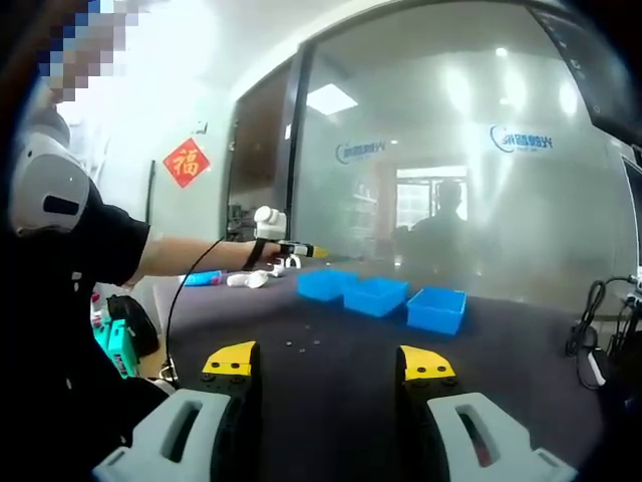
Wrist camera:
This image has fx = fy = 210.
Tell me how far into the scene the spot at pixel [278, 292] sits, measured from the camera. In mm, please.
606mm

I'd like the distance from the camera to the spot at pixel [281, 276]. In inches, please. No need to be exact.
32in

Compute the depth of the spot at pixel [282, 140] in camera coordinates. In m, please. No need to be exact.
1.06m

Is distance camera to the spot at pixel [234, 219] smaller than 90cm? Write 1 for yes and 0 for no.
0

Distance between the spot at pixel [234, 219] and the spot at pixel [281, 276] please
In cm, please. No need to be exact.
122cm

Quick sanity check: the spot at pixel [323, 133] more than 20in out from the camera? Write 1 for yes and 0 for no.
1

